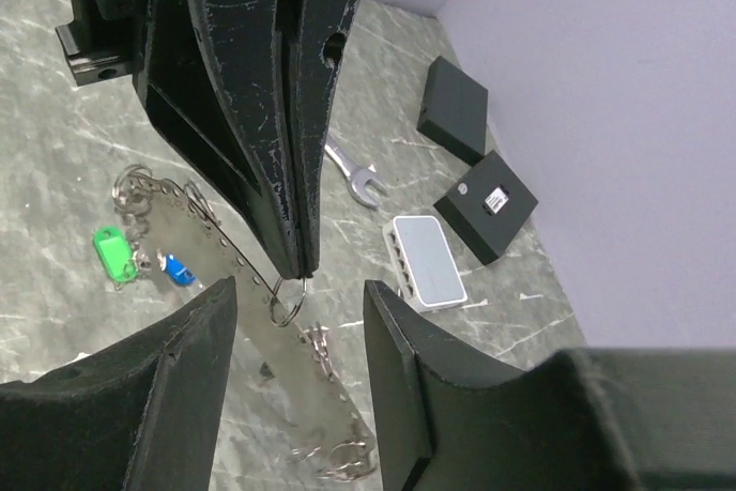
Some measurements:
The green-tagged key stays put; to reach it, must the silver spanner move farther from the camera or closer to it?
closer
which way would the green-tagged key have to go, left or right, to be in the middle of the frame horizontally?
right
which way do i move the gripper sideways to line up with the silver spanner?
right
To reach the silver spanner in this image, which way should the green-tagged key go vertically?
up
